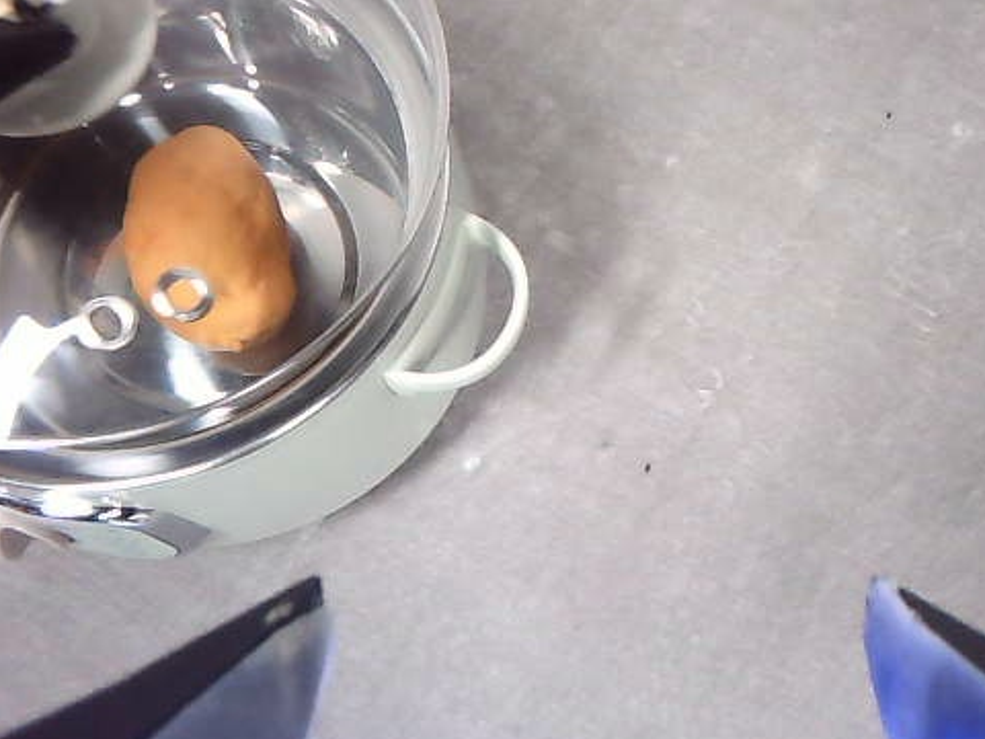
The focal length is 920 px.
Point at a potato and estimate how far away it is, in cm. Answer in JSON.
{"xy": [208, 239], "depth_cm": 36.0}
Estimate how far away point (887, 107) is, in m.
0.508
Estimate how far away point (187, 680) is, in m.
0.078
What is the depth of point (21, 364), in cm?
39.7
